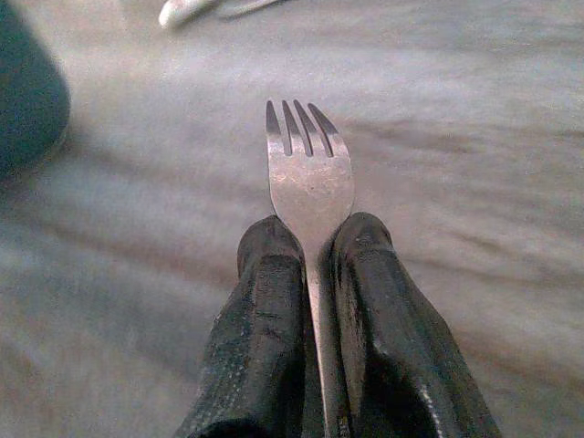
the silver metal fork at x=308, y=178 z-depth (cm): 12.1
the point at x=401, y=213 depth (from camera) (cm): 11.1
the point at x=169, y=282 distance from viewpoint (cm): 11.1
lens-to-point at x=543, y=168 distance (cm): 11.3
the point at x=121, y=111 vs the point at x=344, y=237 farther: point at x=121, y=111
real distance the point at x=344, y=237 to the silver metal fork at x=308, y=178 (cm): 3.6
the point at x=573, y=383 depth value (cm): 7.8
